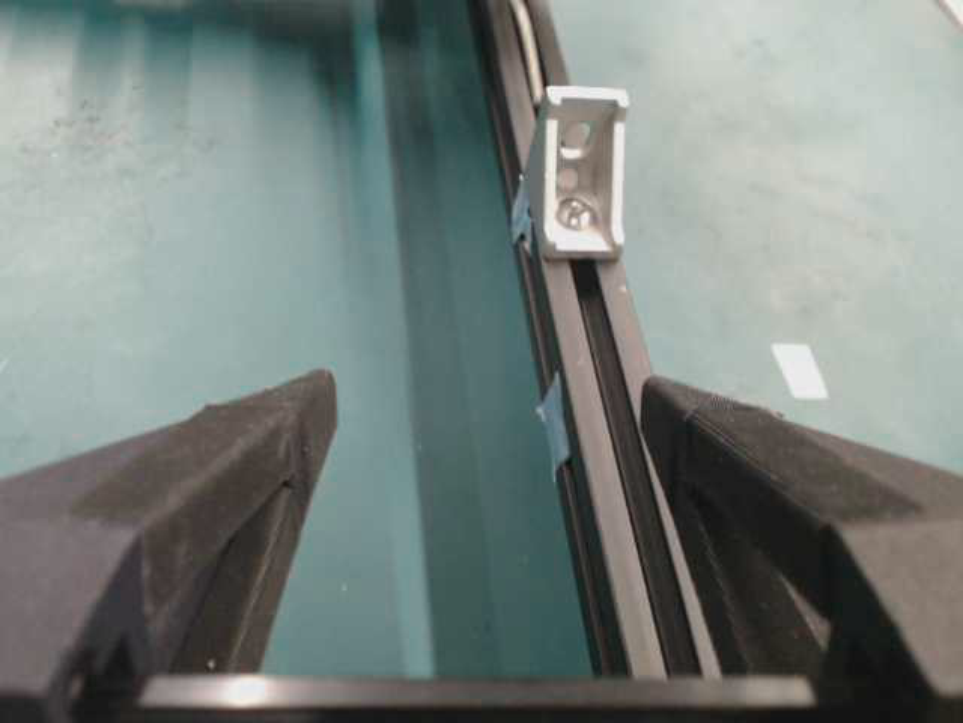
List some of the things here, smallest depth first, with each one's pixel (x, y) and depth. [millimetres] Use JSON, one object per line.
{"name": "blue tape piece", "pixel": [551, 410], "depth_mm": 208}
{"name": "silver metal corner bracket", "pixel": [574, 181], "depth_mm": 229}
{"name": "blue tape piece", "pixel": [521, 220], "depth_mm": 236}
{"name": "white paper piece", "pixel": [801, 372], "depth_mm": 259}

